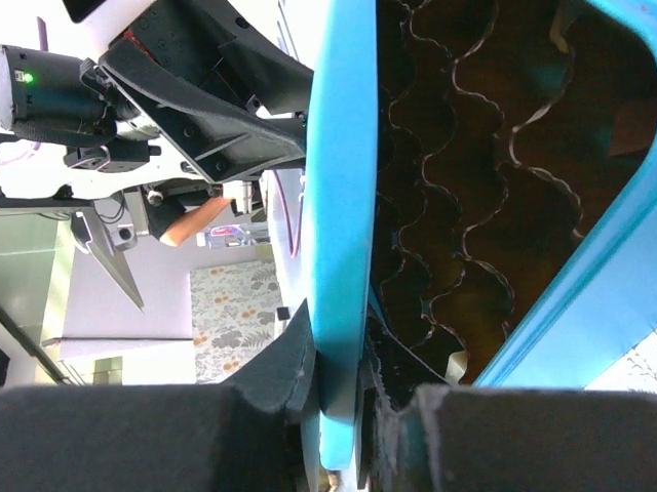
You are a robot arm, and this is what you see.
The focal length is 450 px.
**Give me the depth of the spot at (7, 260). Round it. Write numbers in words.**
Three hundred sixteen centimetres.

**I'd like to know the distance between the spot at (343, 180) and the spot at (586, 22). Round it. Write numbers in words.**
Eight centimetres.

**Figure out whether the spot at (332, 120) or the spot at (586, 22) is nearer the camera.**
The spot at (332, 120).

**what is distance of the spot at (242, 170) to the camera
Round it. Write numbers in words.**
Twenty-nine centimetres.

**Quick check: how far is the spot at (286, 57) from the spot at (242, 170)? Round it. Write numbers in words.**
Eight centimetres.

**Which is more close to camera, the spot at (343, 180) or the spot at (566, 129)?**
The spot at (343, 180).

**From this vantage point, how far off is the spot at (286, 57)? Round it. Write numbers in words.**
Twenty-eight centimetres.

